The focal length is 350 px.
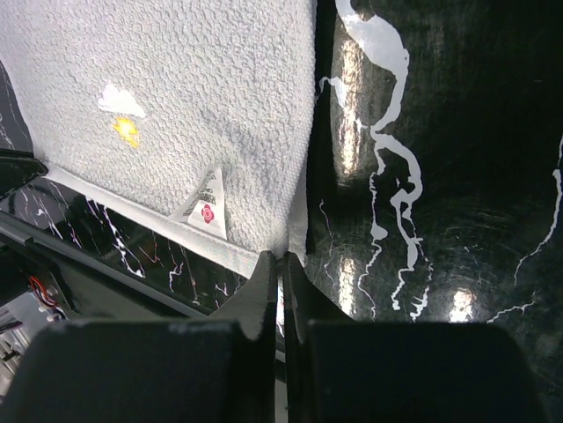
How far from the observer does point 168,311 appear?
295 millimetres

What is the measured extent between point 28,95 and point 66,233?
14.7 centimetres

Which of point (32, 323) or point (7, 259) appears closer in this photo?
point (7, 259)

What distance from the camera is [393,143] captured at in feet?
0.40

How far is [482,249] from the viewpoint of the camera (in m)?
0.12

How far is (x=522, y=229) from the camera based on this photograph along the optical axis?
11.2 cm

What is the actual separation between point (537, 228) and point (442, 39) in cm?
6.7

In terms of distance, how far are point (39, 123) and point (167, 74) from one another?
5.75 inches

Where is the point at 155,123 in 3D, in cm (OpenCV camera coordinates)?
(-6.7, -4.7, 17.8)

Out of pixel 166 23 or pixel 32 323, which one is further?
pixel 32 323

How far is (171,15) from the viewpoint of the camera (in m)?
0.14

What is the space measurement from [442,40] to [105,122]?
0.600 feet

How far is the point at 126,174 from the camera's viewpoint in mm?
213

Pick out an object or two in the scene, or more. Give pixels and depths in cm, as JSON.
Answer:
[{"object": "towel", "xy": [193, 97], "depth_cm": 15.7}]

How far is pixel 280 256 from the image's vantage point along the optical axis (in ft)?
0.52

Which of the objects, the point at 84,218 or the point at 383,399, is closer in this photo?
the point at 383,399

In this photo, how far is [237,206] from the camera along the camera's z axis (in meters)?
0.17

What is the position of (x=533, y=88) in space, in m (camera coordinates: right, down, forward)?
(0.068, -0.035, 0.093)
